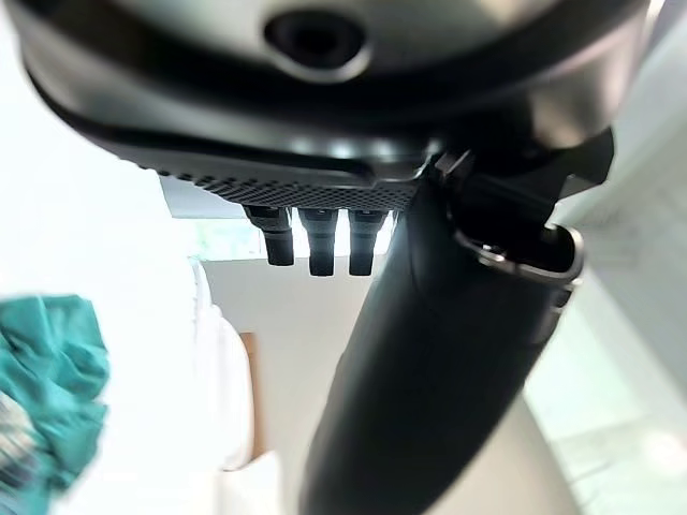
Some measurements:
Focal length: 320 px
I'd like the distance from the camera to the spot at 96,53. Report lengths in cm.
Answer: 4.5
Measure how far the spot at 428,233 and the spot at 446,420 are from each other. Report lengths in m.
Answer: 0.038
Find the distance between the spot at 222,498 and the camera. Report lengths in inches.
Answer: 39.7
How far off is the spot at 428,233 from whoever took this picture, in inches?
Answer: 2.5
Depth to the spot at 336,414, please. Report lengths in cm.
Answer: 7.8
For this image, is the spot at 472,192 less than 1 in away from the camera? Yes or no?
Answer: No
